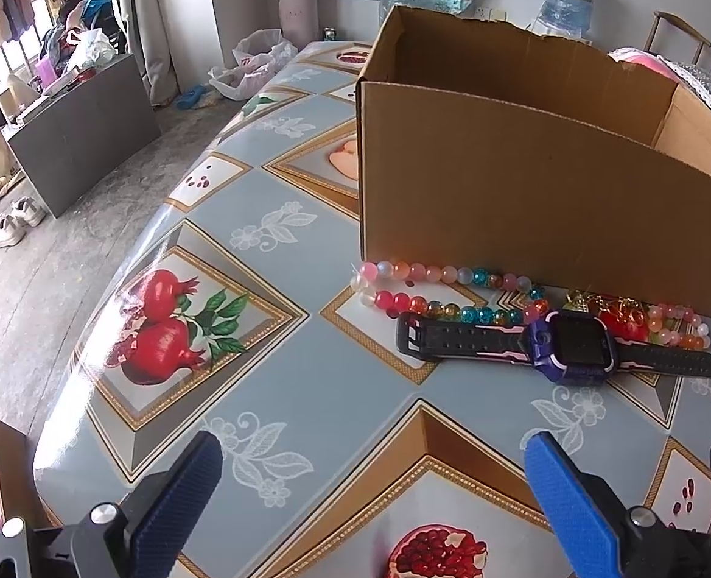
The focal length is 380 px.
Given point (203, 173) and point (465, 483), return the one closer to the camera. point (465, 483)
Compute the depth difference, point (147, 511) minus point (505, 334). -4.6 inches
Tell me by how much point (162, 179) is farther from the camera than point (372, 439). 36.4 inches
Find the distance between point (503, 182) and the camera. 5.8 inches
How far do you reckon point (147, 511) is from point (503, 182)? 6.6 inches
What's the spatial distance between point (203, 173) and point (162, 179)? 38.7 inches
